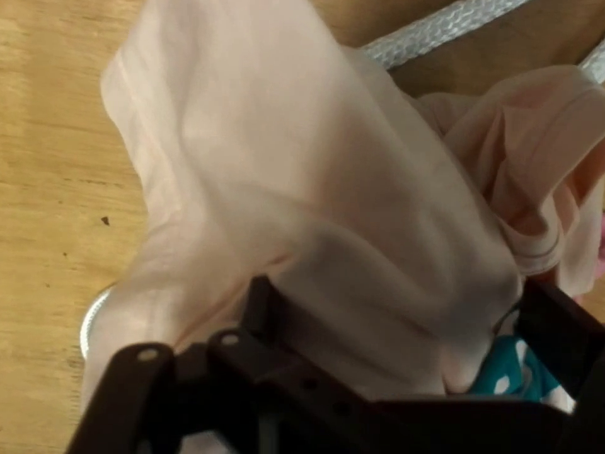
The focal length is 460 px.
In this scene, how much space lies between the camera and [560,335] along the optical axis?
0.437 feet

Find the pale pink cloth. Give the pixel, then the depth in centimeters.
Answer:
(297, 170), 14.7 centimeters

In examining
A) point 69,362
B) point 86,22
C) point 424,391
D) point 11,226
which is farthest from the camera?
point 69,362

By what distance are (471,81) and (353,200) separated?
111 millimetres

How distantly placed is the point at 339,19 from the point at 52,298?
0.20m

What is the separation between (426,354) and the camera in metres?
0.14

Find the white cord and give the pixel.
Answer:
(448,28)

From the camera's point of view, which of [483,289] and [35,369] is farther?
[35,369]

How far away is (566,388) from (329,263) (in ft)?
0.25

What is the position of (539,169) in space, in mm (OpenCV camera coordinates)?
(77, -19, 149)

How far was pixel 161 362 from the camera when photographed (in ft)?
0.34

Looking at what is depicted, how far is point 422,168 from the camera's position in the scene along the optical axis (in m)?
0.14

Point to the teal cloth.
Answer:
[511,372]

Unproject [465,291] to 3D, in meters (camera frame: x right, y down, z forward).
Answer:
(0.052, 0.021, 0.147)

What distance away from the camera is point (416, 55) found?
20.9cm

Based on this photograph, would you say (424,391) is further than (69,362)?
No

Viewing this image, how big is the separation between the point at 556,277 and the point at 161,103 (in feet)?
0.50

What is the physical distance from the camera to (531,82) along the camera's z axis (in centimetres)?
16.4

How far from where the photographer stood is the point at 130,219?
0.750 feet

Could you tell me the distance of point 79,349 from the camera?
0.820ft
